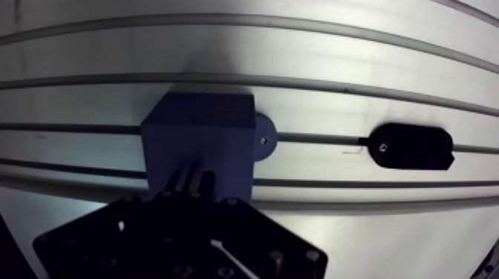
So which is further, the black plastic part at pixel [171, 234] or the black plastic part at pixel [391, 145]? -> Looks like the black plastic part at pixel [391, 145].
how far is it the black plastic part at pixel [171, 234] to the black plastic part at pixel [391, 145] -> Roughly 0.219 m in a straight line.
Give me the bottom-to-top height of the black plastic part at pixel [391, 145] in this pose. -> It stands 0.031 m high.
